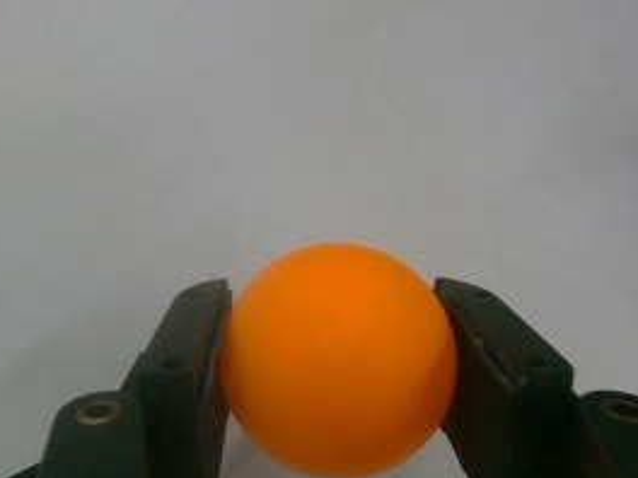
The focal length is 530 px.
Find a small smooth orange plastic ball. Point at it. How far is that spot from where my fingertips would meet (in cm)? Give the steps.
Where the fingertips would meet: at (325, 324), depth ~ 11.4 cm
Small smooth orange plastic ball: at (339, 358), depth ~ 6.8 cm
Forward = object depth - fingertip depth = 6.8 - 11.4 = -4.6 cm
Right of the fingertips ~ -0.2 cm
Down from the fingertips ~ 0.1 cm
Total distance = sqrt(forward**2 + right**2 + down**2) = sqrt((-4.6)**2 + (-0.2)**2 + 0.1**2) = 4.6 cm
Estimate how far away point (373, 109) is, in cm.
20.5
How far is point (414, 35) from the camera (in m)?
0.23
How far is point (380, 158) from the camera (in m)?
0.19
